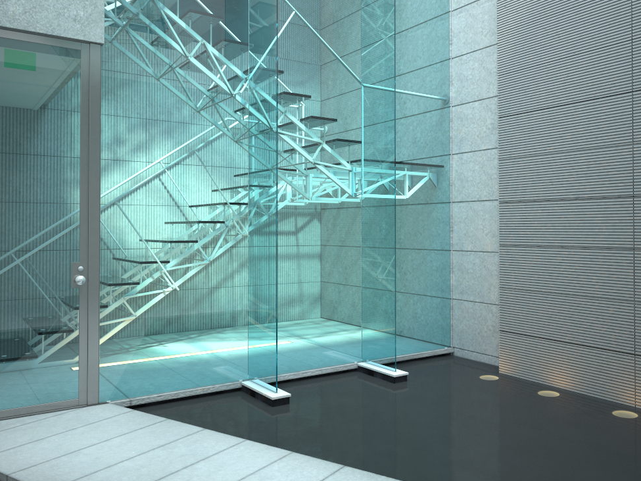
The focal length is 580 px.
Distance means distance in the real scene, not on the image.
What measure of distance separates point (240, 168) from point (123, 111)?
81 centimetres

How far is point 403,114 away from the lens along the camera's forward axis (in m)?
4.58

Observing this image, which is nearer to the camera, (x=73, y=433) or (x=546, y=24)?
(x=73, y=433)

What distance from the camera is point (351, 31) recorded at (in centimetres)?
428

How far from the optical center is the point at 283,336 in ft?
13.1

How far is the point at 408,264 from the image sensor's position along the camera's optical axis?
4628 millimetres

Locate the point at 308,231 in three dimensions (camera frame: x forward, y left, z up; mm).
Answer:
(4104, 83, 66)

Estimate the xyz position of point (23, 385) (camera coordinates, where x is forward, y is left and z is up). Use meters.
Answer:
(3.13, 1.58, -0.77)

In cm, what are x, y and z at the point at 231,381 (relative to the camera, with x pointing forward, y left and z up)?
(380, 57, -91)

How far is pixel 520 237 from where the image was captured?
411cm

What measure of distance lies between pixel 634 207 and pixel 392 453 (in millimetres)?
2041

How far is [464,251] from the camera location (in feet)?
15.7

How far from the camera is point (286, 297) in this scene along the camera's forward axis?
13.2ft

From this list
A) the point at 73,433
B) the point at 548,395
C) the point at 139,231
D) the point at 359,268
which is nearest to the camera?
the point at 73,433

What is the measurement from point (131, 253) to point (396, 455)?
1858 mm

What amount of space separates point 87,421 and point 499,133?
10.7ft

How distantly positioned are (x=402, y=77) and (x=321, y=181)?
115 cm

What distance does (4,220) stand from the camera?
306 centimetres

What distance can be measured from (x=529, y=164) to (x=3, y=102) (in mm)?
3278

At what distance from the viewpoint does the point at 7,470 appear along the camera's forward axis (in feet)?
7.96

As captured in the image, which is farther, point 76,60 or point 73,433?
point 76,60

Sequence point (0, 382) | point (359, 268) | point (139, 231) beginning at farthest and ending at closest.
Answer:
point (359, 268) → point (139, 231) → point (0, 382)

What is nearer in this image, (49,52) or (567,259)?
(49,52)
